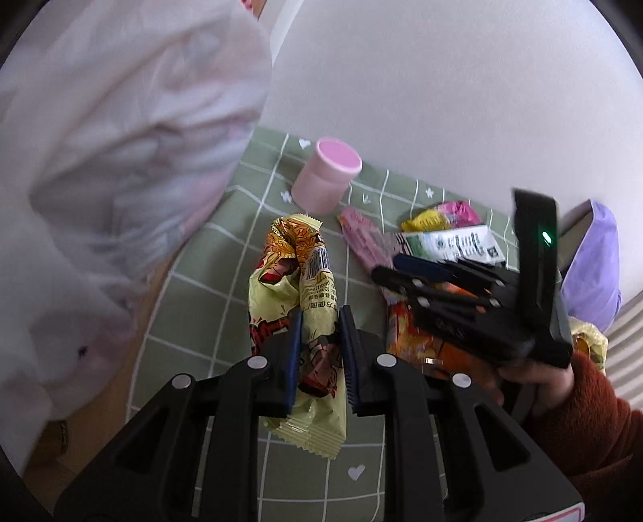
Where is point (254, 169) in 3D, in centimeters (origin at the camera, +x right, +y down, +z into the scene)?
(-6.9, -9.4, 24.5)

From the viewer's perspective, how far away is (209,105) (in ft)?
0.29

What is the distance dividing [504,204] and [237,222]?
1.353 ft

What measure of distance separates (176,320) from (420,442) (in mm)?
156

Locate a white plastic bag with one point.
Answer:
(120,160)

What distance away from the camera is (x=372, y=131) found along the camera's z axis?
0.28 metres

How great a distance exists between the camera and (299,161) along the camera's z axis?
28.1 centimetres

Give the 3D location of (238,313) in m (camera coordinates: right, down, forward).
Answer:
(-0.057, 0.040, 0.167)

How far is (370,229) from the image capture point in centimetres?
26.6

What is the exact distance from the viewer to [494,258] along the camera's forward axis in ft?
0.82

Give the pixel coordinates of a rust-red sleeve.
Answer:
(582, 421)

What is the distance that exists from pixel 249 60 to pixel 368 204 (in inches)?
9.23

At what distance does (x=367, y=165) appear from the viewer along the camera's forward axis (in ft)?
1.03

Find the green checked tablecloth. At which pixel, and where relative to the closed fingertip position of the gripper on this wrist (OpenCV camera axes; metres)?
[209, 321], offset (-0.075, 0.009, 0.024)

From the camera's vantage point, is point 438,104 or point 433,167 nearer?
point 438,104

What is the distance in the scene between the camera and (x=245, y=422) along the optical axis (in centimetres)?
4.9

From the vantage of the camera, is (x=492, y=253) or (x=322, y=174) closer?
(x=322, y=174)

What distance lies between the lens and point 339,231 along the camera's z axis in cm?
25.5

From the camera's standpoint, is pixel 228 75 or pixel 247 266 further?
pixel 247 266

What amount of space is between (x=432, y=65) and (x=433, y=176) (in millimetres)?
163

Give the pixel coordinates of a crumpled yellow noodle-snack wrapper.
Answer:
(314, 281)
